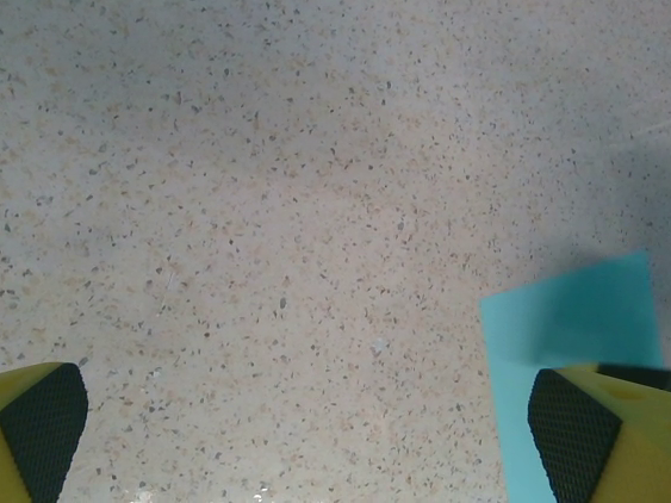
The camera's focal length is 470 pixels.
Fingertips: closer than 20 cm to the paper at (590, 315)? Reply YES or NO.

NO

